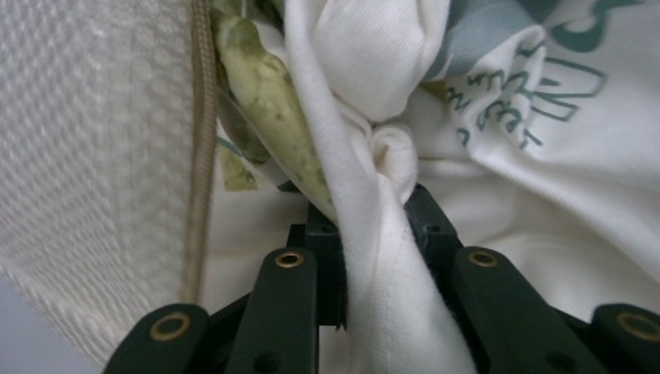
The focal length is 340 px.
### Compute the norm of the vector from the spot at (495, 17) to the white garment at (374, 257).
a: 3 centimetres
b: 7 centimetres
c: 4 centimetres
b

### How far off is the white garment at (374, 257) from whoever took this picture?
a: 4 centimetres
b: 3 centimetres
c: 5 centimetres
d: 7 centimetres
d

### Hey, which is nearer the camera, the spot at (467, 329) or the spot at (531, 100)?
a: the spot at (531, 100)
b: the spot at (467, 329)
b

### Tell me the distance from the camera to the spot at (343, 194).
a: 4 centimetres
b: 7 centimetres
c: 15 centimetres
b

